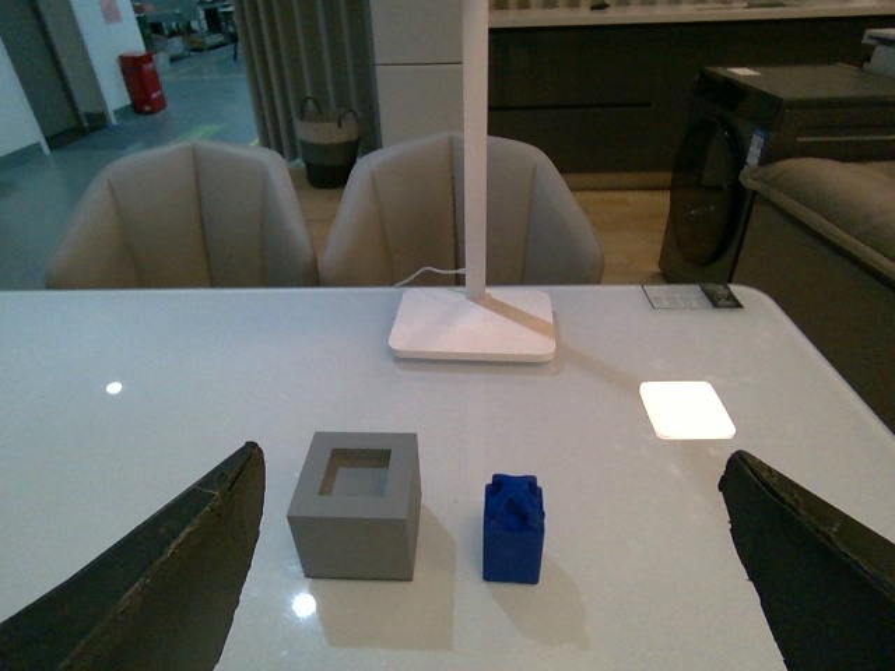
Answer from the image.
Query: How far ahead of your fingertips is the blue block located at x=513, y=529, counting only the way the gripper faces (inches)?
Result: 8.4 in
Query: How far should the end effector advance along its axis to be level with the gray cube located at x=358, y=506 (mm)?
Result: 221 mm
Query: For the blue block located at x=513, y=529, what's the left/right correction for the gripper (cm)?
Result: 4.0 cm to the right
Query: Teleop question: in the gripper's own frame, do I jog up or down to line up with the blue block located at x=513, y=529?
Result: down
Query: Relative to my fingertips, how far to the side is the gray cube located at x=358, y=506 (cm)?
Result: 7.5 cm to the left
